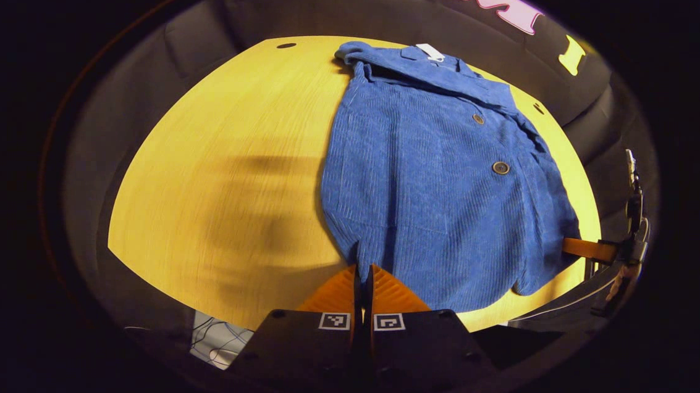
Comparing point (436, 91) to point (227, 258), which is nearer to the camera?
point (227, 258)

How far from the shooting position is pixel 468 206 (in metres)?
0.163

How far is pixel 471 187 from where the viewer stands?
0.173m

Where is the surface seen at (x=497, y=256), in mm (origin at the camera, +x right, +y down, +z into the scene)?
(142, 66, 143)

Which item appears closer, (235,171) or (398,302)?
(398,302)

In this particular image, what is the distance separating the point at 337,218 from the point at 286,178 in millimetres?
65

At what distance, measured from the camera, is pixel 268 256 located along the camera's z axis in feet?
0.479

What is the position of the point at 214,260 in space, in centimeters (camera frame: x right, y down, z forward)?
(-12.4, 6.5, 13.9)

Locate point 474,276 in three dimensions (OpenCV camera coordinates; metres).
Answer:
(0.109, 0.080, 0.136)

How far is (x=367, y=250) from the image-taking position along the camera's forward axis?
0.145m

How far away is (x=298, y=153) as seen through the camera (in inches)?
7.40

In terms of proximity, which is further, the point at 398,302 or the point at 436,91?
the point at 436,91

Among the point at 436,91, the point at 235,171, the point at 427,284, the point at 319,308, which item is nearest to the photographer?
the point at 319,308

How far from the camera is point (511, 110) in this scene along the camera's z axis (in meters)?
0.234

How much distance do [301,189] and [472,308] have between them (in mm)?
202

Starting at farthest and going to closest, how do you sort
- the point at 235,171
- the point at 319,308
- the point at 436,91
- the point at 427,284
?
the point at 436,91 → the point at 235,171 → the point at 427,284 → the point at 319,308

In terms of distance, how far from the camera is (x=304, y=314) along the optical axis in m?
0.072

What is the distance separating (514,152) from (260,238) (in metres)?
0.332

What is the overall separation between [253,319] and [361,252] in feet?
0.390

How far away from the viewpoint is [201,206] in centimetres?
15.8

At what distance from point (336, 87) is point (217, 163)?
0.193 m

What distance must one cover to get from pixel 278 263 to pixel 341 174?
0.101m

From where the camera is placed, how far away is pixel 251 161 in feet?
0.596
